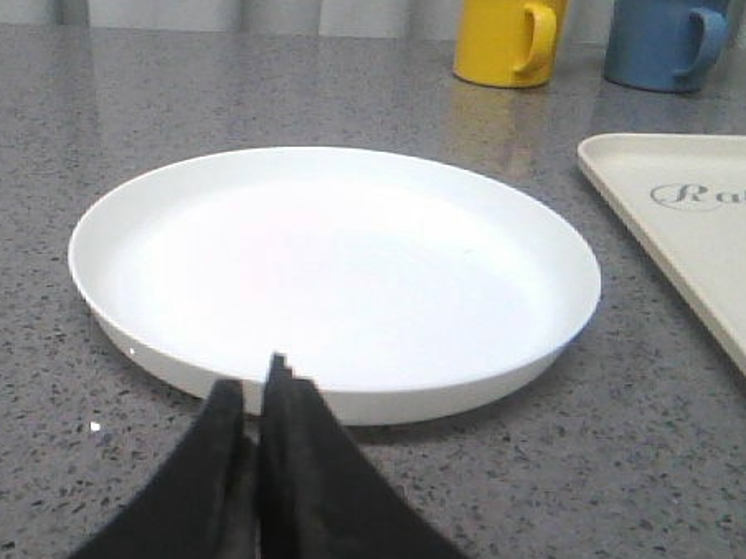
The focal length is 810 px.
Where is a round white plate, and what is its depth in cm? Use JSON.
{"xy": [332, 263], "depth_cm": 31.6}
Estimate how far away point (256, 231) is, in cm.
33.7
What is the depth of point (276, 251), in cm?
32.3
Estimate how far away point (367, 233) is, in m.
0.34
